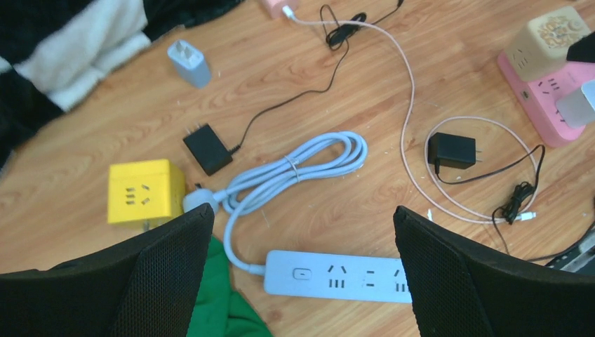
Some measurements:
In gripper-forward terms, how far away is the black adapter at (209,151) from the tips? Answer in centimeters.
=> 15.3 centimeters
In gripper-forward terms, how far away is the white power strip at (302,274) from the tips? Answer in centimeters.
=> 3.6 centimeters
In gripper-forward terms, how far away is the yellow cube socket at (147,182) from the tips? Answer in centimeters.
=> 9.5 centimeters
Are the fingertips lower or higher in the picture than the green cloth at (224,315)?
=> higher
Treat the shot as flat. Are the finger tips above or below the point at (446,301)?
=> above
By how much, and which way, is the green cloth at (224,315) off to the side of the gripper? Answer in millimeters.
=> 75 millimeters left
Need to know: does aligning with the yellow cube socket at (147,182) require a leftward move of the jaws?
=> yes
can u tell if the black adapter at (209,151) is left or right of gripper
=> left
